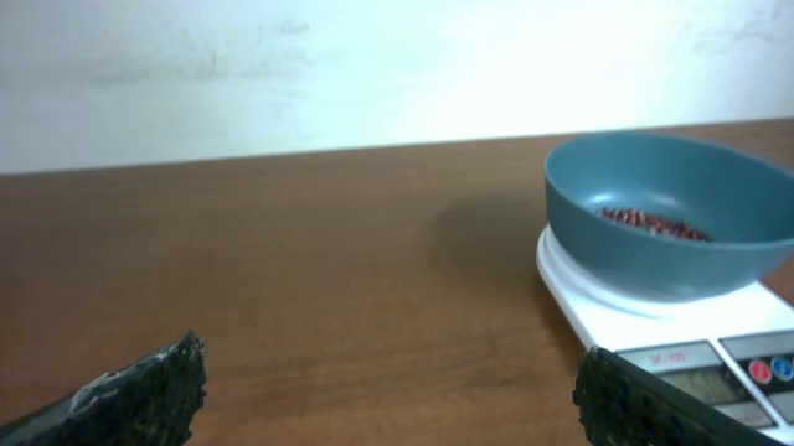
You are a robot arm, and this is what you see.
Input: how far do I still have to push forward to be even with the scale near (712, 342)
I need it in mm. A rough figure will do.
Output: 131 millimeters.
Input: what is distance of the bowl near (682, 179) to the camera
I need it in mm. A rough figure will do.
Output: 341 millimeters.
Input: Relative to my gripper, is the bowl on the left or the right?
Output: Right.
Input: How should I move, left or right, to get my gripper in line with the scale?
Output: Right.
